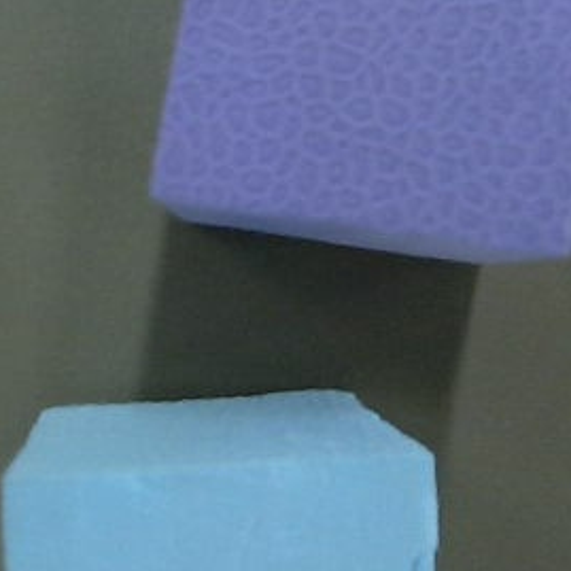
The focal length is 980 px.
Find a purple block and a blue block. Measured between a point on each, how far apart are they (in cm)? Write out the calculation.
Purple block: pixel (383, 85), depth ≈ 14.0 cm
Blue block: pixel (255, 525), depth ≈ 12.4 cm
Offset in the image plane ≈ 6.0 cm
Depth offset = 14.0 - 12.4 = 1.6 cm
Distance = √(offset in the image plane² + depth offset²) = √(6.0² + 1.6²) = 6.2 cm
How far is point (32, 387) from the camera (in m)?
0.199
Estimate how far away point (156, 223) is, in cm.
20.1
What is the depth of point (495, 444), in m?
0.195
